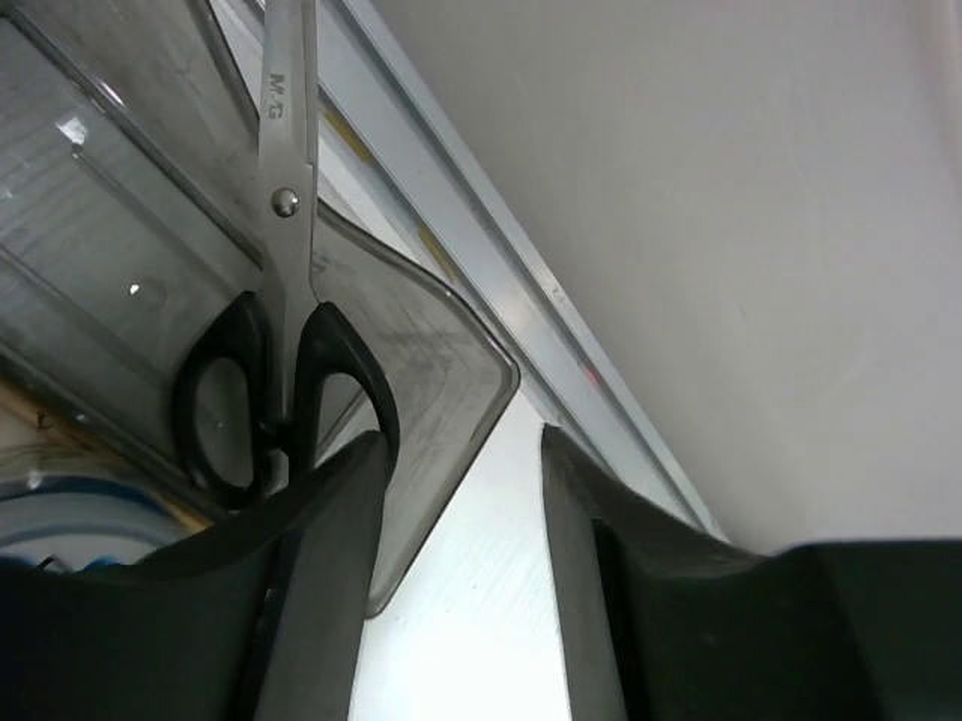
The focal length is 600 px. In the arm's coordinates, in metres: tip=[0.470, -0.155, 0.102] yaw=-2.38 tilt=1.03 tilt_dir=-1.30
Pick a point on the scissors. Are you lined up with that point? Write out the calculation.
Scissors: at (289, 341)
Spot straight below the gripper: (337, 418)
Gap right in the picture ≈ -0.031 m
Gap up in the picture ≈ 0.027 m
Picture right, in the arm's axes = (cos(yaw), sin(yaw)) = (cos(-2.38), sin(-2.38)) = (-0.724, -0.690)
Picture up, in the arm's axes = (-sin(yaw), cos(yaw)) = (0.690, -0.724)
Move = gap right · picture right + gap up · picture up = -0.031 · (-0.724, -0.690) + 0.027 · (0.690, -0.724) = (0.041, 0.002) m
Target = tip + move = (0.470, -0.155) + (0.041, 0.002) = (0.511, -0.153) m
Distance to move = √(0.041² + 0.002²) = 0.041 m
Lined up (within 0.02 m)? 0.041 ≥ 0.02, so no
